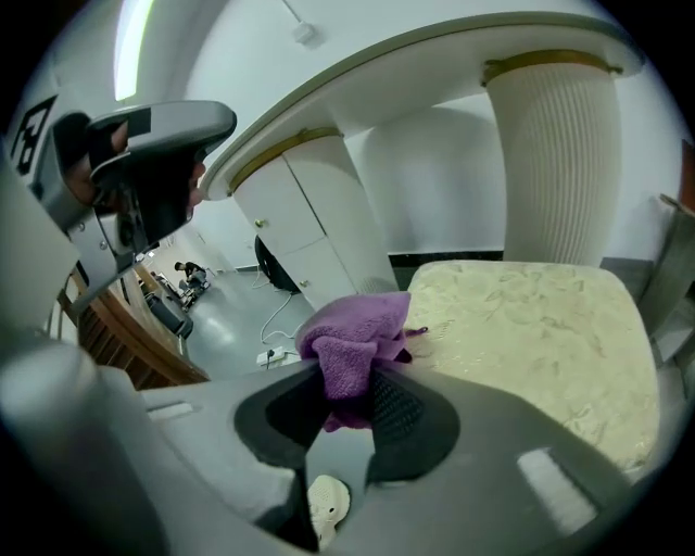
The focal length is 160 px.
Which is further off, point (475, 365) or the purple cloth?
Point (475, 365) lies farther out.
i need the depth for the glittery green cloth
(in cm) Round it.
I can't find the glittery green cloth in this picture.
